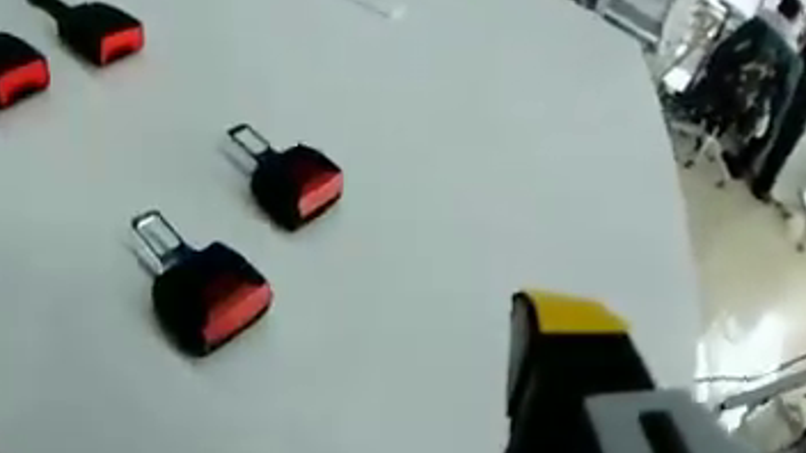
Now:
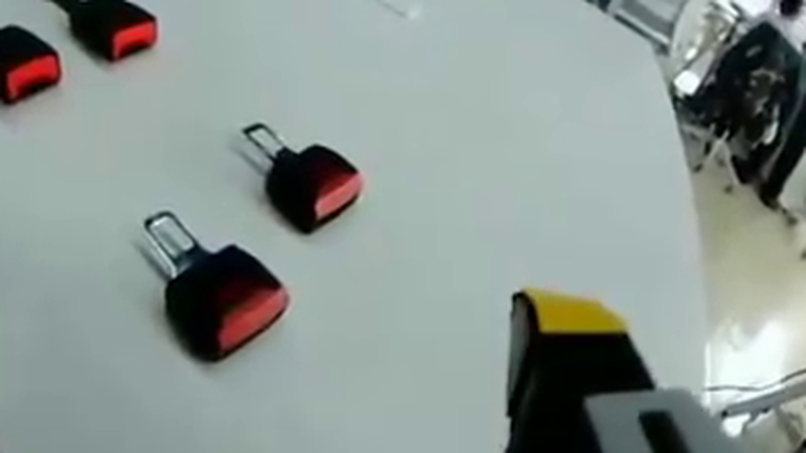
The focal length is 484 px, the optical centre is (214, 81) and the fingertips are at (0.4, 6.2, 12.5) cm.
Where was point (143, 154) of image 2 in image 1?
[130, 156]
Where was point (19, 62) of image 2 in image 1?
[8, 68]
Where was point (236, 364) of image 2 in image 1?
[225, 362]
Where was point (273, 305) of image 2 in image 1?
[257, 301]
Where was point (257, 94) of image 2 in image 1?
[241, 96]
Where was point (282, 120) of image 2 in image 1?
[266, 120]
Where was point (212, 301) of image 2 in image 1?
[198, 297]
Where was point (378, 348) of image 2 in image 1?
[367, 345]
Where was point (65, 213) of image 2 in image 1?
[55, 215]
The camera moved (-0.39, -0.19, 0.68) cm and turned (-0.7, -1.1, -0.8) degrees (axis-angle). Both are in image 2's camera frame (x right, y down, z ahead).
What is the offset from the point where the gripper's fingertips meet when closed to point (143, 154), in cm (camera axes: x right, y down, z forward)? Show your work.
Same point in image 1: (130, 156)
Lens distortion: small
Without the rotation = (130, 156) rotated by (0.7, 1.1, 0.8) degrees = (139, 149)
Parallax in y = 149 - 154 = -5 px, too small to triangulate
Depth ≈ 31.6 cm
Right of the camera = (x - centre x) × depth / focal length = (143 - 214) × 31.6 / 484 = -4.6 cm
Down from the camera = (y - centre y) × depth / focal length = (154 - 81) × 31.6 / 484 = 4.8 cm
Offset = (right, down, depth) - fingertips = (-4.6, 4.8, 31.6) - (0.4, 6.2, 12.5) = (-5.0, -1.4, 19.1) cm
Between the fingers? no
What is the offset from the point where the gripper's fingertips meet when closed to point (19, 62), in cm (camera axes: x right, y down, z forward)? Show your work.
Same point in image 1: (8, 68)
Lens distortion: small
Without the rotation = (8, 68) rotated by (0.7, 1.1, 0.8) degrees = (19, 59)
Parallax in y = 59 - 62 = -3 px, too small to triangulate
Depth ≈ 32.0 cm
Right of the camera ≈ -13.7 cm
Down from the camera ≈ -1.3 cm
Offset = (right, down, depth) - fingertips = (-13.7, -1.3, 32.0) - (0.4, 6.2, 12.5) = (-14.1, -7.5, 19.5) cm
Between the fingers? no
